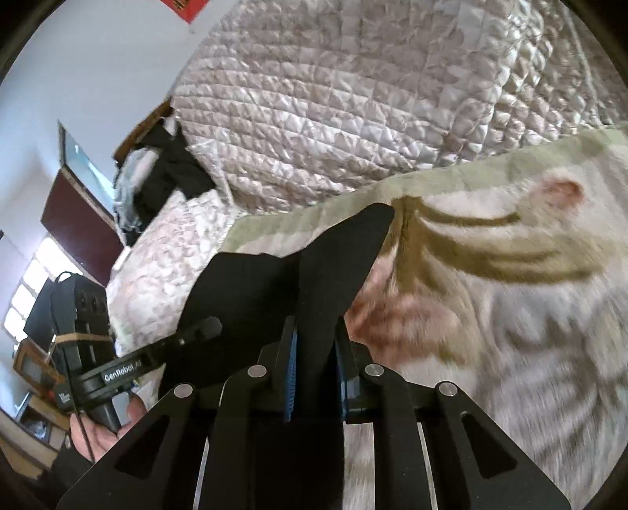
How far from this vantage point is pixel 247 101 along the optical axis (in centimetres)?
38.4

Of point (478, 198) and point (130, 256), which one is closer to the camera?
point (478, 198)

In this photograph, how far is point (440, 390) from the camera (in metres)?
0.064

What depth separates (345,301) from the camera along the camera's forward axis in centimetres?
12.6

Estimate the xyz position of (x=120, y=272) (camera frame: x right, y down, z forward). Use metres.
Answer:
(-0.430, 0.020, 0.414)

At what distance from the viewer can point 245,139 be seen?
1.434 ft

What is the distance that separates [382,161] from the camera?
356 millimetres

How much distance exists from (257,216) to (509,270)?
19.24 inches

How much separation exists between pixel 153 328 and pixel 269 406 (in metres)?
0.446

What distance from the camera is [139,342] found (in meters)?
0.375

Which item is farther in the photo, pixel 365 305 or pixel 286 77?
pixel 286 77

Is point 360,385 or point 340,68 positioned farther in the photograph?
point 340,68

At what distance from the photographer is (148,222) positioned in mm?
555

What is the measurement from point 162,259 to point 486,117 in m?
0.624

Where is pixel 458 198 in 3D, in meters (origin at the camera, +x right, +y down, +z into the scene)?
(0.172, -0.076, 0.240)

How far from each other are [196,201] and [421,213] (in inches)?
19.40

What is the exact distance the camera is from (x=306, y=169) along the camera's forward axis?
425 millimetres
